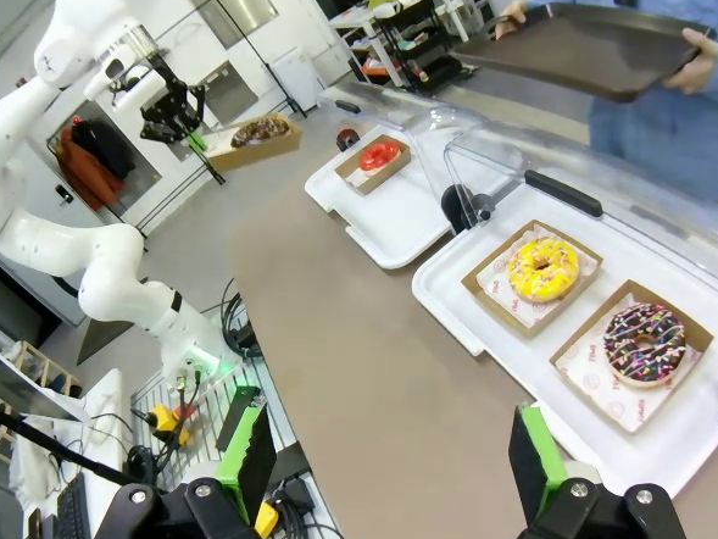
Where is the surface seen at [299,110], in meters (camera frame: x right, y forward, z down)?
(-0.555, 3.921, -1.477)

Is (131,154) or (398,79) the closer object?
(398,79)

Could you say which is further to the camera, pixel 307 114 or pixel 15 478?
pixel 307 114

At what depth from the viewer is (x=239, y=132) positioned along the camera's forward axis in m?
0.63

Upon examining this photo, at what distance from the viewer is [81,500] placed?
83.5cm

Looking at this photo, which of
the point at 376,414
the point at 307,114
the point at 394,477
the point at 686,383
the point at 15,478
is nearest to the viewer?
the point at 686,383

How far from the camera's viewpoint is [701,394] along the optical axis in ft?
1.09

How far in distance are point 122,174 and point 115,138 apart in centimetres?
35.4

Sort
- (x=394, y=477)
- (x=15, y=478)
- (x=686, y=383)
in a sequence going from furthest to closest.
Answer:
(x=15, y=478) → (x=394, y=477) → (x=686, y=383)

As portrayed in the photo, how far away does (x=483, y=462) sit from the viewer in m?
0.44

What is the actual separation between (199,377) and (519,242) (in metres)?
0.76

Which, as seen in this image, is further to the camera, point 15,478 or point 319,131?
point 319,131

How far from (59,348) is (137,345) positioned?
1.75 meters

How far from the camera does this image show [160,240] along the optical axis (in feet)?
12.13

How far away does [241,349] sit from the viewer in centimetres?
99.3

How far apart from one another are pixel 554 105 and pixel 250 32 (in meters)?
2.72

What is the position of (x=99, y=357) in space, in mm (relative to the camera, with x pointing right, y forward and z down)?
(-2088, 3095, 689)

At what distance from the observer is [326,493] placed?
0.51 metres

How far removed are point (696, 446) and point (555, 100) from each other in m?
2.38

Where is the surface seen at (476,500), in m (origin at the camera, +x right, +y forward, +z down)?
(0.123, 0.414, 0.243)

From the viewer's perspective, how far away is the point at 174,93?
571mm

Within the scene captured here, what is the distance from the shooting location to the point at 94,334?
135.68 inches

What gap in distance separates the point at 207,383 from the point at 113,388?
1.228ft
